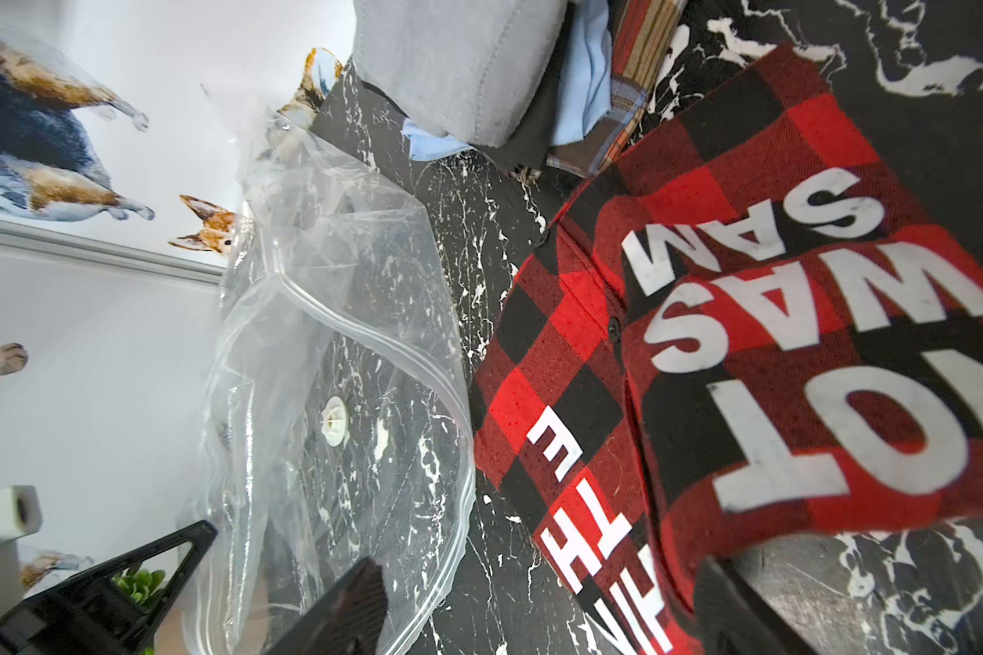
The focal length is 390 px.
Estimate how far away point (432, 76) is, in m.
0.210
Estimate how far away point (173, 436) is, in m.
0.712
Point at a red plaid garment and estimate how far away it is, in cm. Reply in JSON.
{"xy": [760, 366], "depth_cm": 11.7}
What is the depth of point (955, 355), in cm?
10.5
